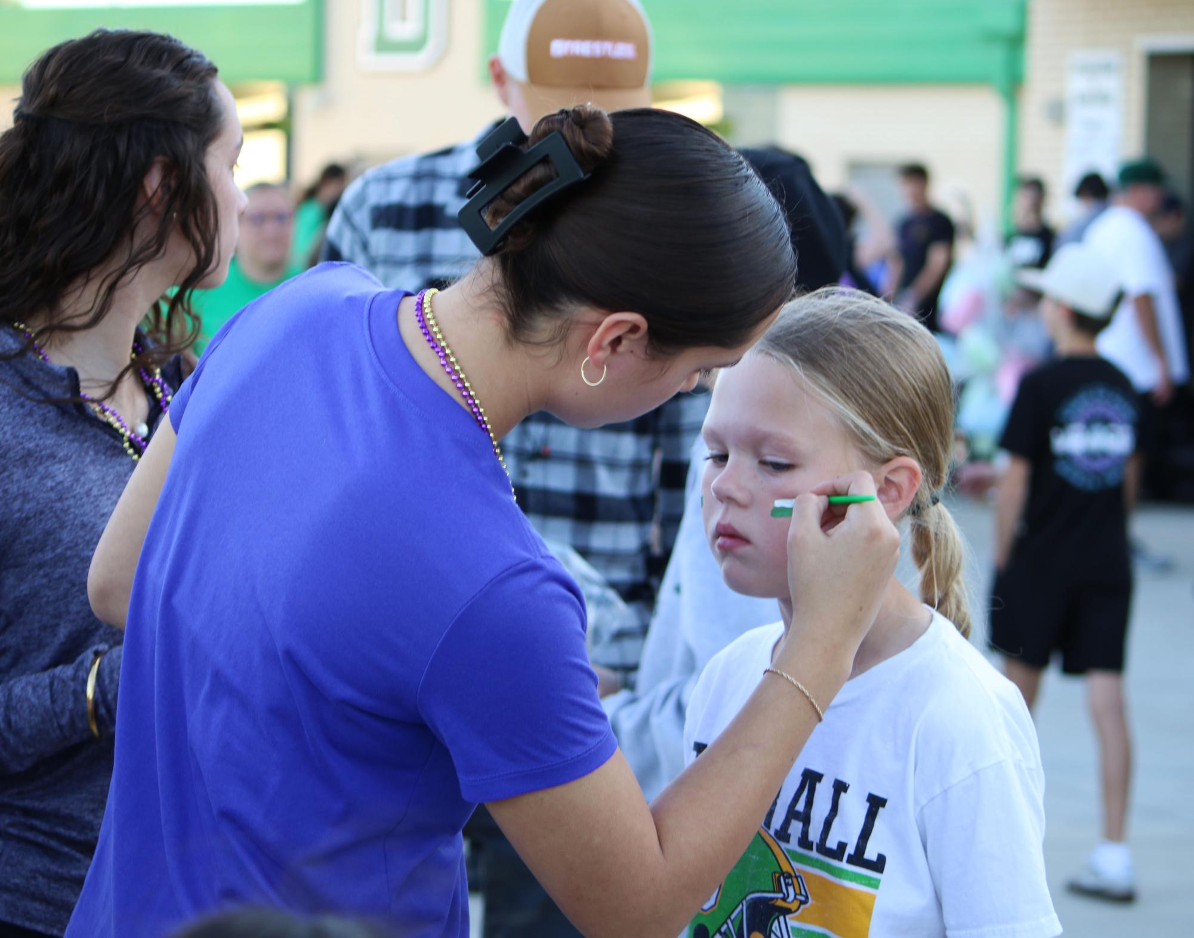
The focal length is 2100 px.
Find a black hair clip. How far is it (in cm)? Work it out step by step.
Position in the image: (506, 173)
Endpoints: (465, 233), (558, 130)
Size in pixels = √((558 − 465)² + (233 − 130)²) = 139 px
Actual size ≈ 9.9 cm
Distance from the camera = focal length × actual size ÷ size in pixels = 2100 × 9.9 ÷ 139 = 149.6 cm
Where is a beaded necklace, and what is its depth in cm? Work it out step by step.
Position in the image: (455, 369)
Endpoints: (417, 297), (515, 498)
Size in pixels = √((515 − 417)² + (498 − 297)²) = 224 px
Actual size ≈ 15.7 cm
Distance from the camera = focal length × actual size ÷ size in pixels = 2100 × 15.7 ÷ 224 = 147.2 cm
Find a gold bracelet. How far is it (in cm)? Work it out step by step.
Position in the image: (92, 695)
Endpoints: (92, 734), (98, 652)
Size in pixels = √((98 − 92)² + (734 − 652)²) = 82 px
Actual size ≈ 6.6 cm
Distance from the camera = focal length × actual size ÷ size in pixels = 2100 × 6.6 ÷ 82 = 169.0 cm
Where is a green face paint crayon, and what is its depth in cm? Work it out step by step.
Position in the image: (832, 500)
Endpoints: (771, 510), (874, 497)
Size in pixels = √((874 − 771)² + (510 − 497)²) = 104 px
Actual size ≈ 8.2 cm
Distance from the camera = focal length × actual size ÷ size in pixels = 2100 × 8.2 ÷ 104 = 165.6 cm
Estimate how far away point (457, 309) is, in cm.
149.7
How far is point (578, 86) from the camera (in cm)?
230.4
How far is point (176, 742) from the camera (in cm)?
146.4
